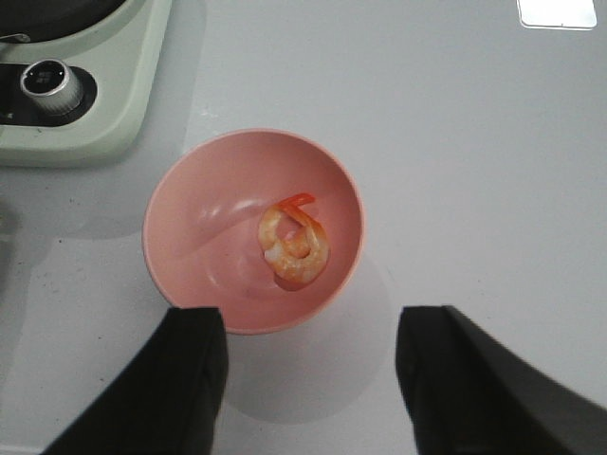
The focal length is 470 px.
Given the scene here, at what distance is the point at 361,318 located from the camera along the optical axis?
31.9 centimetres

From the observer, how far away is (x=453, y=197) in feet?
1.162

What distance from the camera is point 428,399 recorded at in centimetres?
8.9

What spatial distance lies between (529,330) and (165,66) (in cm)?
35.4

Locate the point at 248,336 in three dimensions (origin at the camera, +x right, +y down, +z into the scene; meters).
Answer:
(-0.036, 0.081, 0.317)

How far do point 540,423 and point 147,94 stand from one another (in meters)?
0.342

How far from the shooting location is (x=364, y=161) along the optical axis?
36.9 cm

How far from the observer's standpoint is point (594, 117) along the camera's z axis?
0.382 metres

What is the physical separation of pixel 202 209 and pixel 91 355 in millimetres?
121

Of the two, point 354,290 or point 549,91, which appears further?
point 549,91

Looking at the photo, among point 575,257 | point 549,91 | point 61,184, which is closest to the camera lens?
point 575,257

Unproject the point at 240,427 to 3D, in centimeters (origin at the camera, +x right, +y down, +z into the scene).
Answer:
(-3.8, 13.2, 29.4)

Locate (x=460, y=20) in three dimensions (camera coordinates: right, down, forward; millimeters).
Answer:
(145, -178, 427)

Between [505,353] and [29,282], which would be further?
[29,282]

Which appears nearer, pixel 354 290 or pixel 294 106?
pixel 354 290

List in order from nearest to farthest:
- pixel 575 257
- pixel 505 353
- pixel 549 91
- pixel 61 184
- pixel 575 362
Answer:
pixel 505 353
pixel 575 362
pixel 575 257
pixel 61 184
pixel 549 91

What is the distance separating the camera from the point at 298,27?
1.405 feet

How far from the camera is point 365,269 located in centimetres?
33.3

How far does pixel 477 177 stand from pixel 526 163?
0.041 metres

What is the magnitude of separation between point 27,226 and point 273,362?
21.1 centimetres

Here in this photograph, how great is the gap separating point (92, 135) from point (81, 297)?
0.113 m

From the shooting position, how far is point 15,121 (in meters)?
0.317

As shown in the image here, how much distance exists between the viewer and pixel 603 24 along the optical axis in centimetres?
42.3
